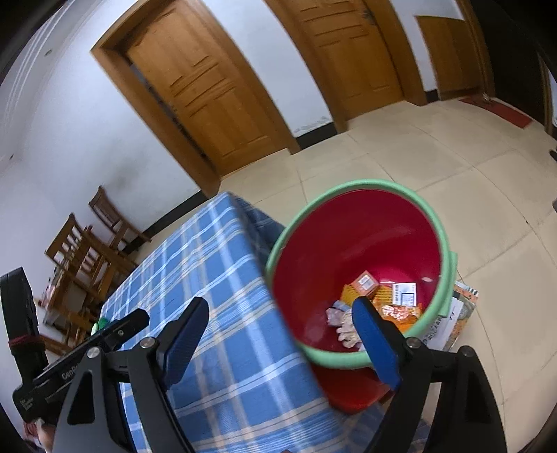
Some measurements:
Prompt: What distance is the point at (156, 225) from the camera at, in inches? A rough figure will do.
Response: Roughly 85in.

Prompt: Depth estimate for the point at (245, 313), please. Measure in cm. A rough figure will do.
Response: 23cm from the camera.

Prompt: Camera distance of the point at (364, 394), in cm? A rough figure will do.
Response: Around 20cm.

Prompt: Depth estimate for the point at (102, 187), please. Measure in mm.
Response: It's 1697mm away.

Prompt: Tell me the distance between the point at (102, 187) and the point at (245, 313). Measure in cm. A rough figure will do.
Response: approx 250cm

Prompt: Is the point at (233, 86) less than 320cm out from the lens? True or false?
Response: true

